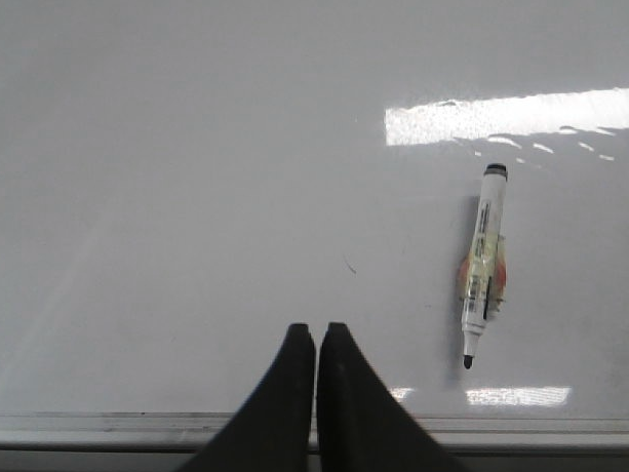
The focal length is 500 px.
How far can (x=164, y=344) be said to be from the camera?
0.336 metres

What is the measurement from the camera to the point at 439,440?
12.14 inches

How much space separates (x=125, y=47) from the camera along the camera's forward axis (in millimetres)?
427

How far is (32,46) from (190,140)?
0.173m

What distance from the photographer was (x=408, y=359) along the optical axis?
0.328 meters

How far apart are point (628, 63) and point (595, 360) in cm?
23.9

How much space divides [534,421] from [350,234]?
16.2 centimetres

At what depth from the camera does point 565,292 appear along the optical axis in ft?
1.109

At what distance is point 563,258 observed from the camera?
34.6 centimetres

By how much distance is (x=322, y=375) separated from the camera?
0.321 ft

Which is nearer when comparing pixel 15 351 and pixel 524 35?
pixel 15 351

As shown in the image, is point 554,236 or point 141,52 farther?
point 141,52

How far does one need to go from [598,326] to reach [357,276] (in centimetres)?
15.7

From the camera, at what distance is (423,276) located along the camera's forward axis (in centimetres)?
34.5

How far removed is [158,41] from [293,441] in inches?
16.77

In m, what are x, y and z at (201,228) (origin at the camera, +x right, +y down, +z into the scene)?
(-0.081, -0.006, 0.364)

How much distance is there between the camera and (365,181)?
37.1 centimetres

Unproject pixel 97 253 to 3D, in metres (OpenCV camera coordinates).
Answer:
(-0.152, 0.012, 0.360)

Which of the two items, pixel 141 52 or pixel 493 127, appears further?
pixel 141 52

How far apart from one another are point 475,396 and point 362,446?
0.275 m

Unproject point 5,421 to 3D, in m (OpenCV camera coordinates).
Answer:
(-0.193, 0.115, 0.324)

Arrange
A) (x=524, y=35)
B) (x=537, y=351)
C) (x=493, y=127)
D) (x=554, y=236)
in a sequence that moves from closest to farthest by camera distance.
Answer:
(x=537, y=351)
(x=554, y=236)
(x=493, y=127)
(x=524, y=35)

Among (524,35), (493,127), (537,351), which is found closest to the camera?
(537,351)
